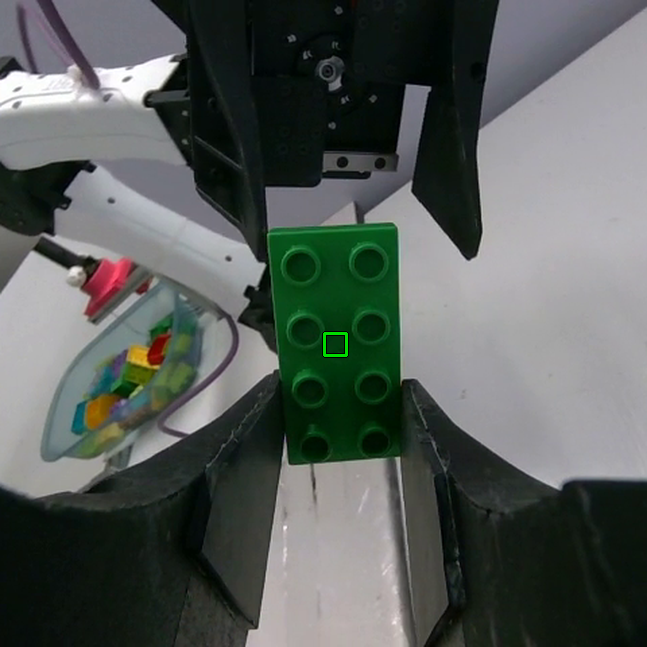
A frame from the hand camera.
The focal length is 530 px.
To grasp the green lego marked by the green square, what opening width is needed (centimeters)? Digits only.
3.0
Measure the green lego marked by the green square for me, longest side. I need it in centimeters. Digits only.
6.1
